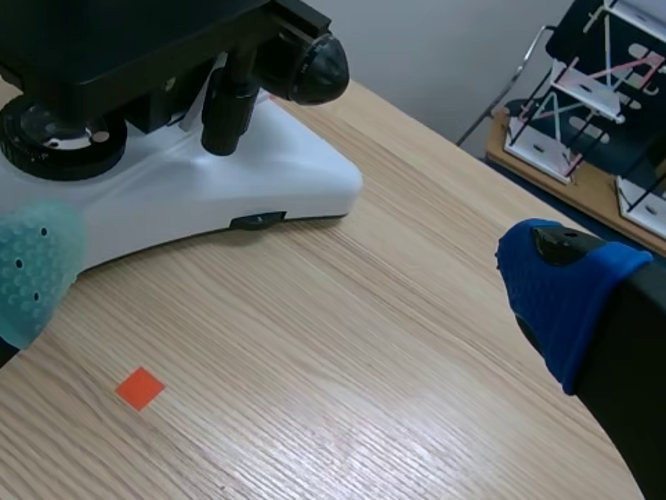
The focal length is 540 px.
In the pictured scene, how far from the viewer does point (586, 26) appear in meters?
1.080

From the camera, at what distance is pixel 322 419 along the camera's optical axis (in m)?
0.333

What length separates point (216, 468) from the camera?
0.295 m

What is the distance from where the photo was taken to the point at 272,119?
0.404 m

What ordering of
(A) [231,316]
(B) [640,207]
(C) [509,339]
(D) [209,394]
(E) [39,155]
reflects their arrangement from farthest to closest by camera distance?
(B) [640,207], (C) [509,339], (A) [231,316], (D) [209,394], (E) [39,155]

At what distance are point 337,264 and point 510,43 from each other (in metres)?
1.219

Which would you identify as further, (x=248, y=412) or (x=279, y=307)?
(x=279, y=307)

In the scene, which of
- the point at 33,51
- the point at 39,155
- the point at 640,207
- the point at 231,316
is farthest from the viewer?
the point at 640,207

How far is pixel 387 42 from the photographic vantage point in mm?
1358

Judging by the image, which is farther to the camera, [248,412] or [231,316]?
[231,316]

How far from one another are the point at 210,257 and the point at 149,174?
82 millimetres

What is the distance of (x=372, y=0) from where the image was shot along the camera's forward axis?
1261 millimetres

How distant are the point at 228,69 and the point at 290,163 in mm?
125

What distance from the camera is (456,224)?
49.1 cm

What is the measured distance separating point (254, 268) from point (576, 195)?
944 millimetres

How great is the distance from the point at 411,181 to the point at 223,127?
24.7 cm

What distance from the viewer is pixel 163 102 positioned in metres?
0.314

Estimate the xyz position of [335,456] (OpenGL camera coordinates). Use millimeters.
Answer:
(1, -121, -321)

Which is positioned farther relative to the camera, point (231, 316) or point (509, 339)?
point (509, 339)

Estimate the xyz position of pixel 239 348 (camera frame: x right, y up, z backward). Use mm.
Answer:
(-59, -62, -343)

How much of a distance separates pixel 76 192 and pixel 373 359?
213mm

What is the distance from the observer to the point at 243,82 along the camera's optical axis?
0.280m

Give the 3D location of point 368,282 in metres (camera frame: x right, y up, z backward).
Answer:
(0.026, -0.024, -0.412)
